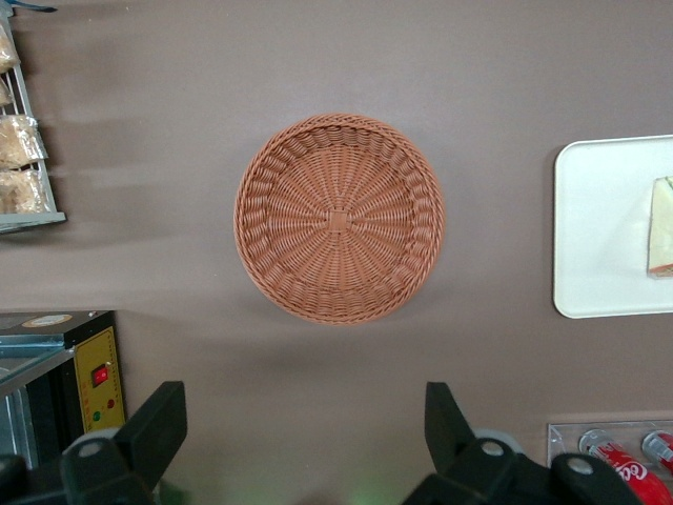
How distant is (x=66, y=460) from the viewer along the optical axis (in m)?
0.101

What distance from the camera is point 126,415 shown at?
0.680 metres

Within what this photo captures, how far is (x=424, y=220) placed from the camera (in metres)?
0.585

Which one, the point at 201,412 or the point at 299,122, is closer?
the point at 299,122

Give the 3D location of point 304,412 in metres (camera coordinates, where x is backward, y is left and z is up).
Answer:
(-0.670, 0.057, -0.255)

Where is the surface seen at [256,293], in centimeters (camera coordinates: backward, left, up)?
(-64.2, 13.1, -5.5)

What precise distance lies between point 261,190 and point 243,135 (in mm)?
94

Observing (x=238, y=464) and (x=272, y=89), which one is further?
(x=238, y=464)

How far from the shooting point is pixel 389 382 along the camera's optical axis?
2.158 ft

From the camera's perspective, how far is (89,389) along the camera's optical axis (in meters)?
0.582

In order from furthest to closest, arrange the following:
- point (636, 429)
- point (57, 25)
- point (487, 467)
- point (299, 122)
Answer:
1. point (636, 429)
2. point (57, 25)
3. point (299, 122)
4. point (487, 467)

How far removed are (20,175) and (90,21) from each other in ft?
0.805

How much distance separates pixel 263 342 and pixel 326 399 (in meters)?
0.139

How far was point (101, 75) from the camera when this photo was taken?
599 mm

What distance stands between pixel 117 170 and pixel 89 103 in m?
0.105

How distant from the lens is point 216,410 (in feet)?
2.213

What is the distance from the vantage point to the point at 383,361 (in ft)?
2.141
